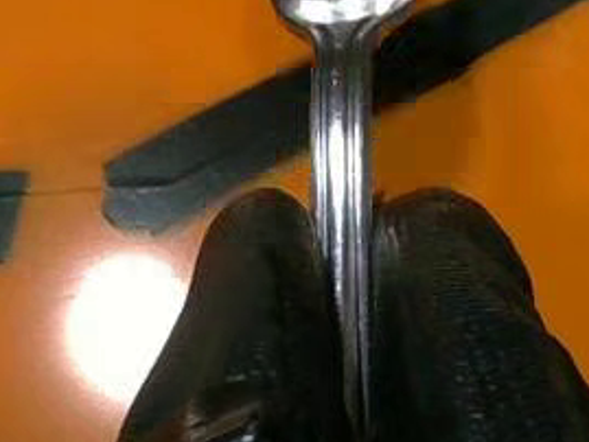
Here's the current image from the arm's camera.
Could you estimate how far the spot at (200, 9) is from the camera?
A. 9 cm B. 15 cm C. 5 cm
B
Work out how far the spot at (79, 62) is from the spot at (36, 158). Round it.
2 cm
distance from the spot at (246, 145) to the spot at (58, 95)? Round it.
3 cm
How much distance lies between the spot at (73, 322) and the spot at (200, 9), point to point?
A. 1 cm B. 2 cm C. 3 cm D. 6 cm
D
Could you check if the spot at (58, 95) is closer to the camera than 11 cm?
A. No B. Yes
A
